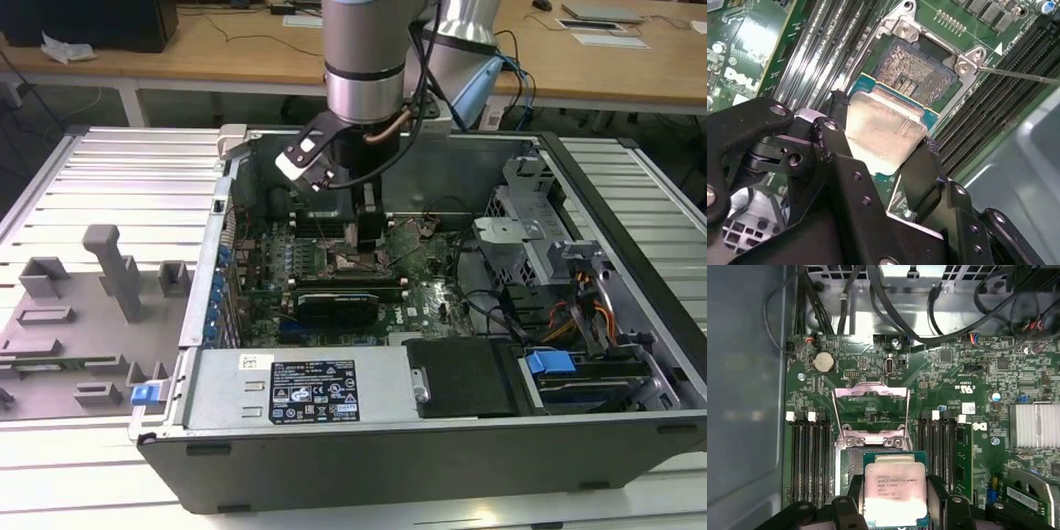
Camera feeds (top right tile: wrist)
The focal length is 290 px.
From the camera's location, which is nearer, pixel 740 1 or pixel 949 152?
pixel 740 1

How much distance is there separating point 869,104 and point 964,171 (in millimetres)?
137

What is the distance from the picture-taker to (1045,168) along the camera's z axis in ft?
0.633

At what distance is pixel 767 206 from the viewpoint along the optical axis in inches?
11.13

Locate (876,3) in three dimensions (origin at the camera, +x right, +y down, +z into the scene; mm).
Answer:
(-4, -77, 175)

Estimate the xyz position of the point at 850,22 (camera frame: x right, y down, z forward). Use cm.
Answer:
(-2.0, -6.8, 18.0)

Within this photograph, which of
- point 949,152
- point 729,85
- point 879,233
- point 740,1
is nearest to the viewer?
point 879,233

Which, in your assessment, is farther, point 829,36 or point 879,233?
point 829,36

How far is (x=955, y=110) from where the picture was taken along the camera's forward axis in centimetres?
21.6

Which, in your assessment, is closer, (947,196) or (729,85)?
(947,196)

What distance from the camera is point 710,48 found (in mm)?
185

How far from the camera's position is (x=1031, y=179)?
7.72 inches

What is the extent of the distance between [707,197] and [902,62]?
15.4 centimetres

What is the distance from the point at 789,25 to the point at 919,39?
80mm

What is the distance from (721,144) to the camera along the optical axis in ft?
0.240

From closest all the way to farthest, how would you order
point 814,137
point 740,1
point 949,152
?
1. point 814,137
2. point 740,1
3. point 949,152

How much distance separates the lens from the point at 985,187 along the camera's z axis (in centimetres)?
22.9

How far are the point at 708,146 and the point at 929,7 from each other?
0.153 metres

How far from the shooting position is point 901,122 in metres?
0.147

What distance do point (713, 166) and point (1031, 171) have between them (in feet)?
0.637

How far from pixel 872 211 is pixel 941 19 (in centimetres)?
14.6

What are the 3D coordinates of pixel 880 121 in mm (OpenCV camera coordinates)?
(-2, -5, 145)

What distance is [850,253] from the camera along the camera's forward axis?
0.064 metres
